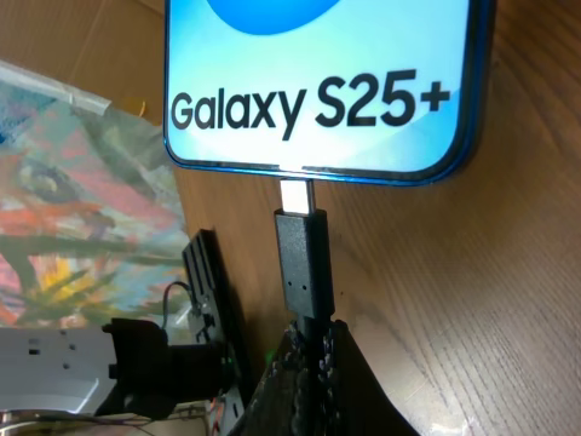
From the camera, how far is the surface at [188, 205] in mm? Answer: Close to 680mm.
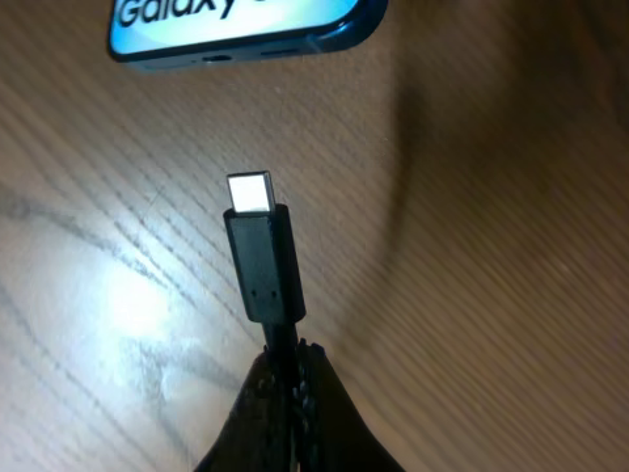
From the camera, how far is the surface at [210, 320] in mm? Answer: Close to 196mm.
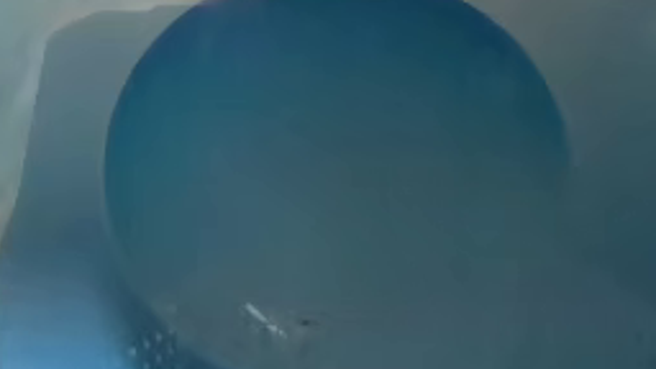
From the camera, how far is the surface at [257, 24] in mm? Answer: Close to 74mm.
